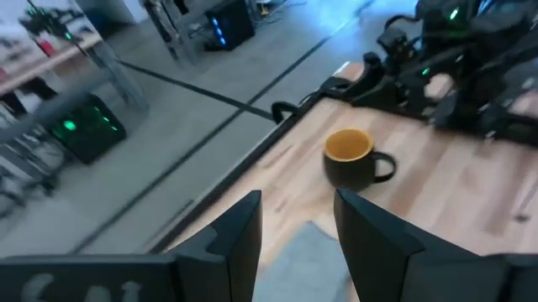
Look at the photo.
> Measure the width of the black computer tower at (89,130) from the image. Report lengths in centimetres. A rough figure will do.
43
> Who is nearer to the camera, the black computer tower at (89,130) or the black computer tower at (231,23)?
black computer tower at (89,130)
